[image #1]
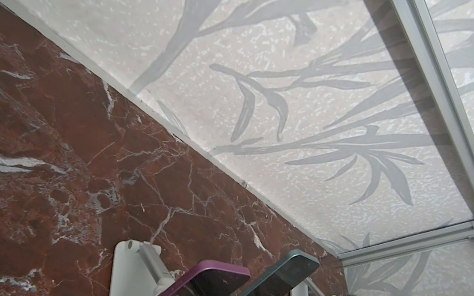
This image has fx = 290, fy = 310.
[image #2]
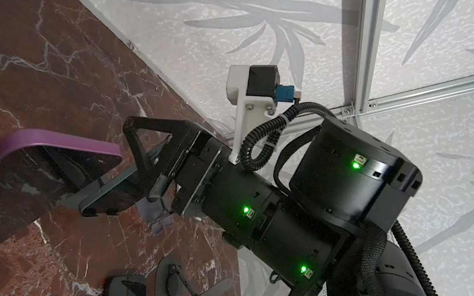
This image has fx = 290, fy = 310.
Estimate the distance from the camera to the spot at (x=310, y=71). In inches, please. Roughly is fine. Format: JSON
{"value_in": 27}
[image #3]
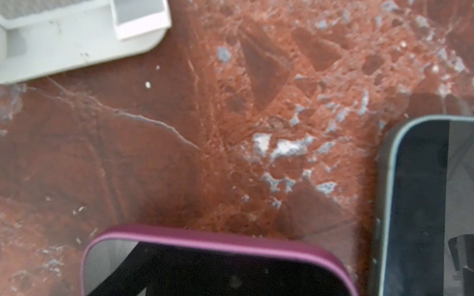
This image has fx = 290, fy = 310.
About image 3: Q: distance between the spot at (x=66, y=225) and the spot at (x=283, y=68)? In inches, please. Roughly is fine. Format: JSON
{"value_in": 4}
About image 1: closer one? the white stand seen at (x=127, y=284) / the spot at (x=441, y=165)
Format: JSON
{"value": "white stand seen at (x=127, y=284)"}
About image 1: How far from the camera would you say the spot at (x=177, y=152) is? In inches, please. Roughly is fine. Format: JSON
{"value_in": 20}
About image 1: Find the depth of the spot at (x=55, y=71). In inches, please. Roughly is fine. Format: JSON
{"value_in": 15}
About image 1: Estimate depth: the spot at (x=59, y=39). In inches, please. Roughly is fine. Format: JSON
{"value_in": 16}
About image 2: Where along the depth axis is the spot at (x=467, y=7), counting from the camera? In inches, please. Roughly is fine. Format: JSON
{"value_in": 22}
